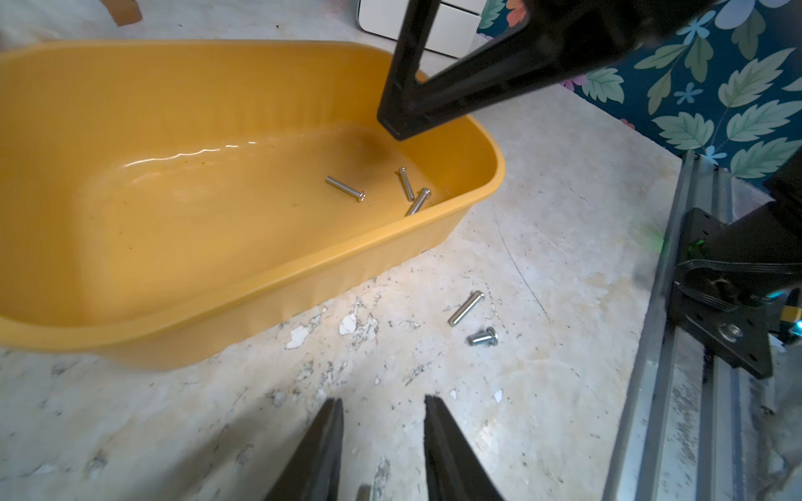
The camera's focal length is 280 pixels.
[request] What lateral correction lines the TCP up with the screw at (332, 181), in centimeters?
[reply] Estimate: 4.3cm to the left.
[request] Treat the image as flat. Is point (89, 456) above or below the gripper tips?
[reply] Point (89, 456) appears below the gripper tips in the image.
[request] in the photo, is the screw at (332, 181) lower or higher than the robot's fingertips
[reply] In the photo, the screw at (332, 181) appears higher than the robot's fingertips.
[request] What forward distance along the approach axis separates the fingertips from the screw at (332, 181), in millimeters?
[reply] The screw at (332, 181): 151mm.
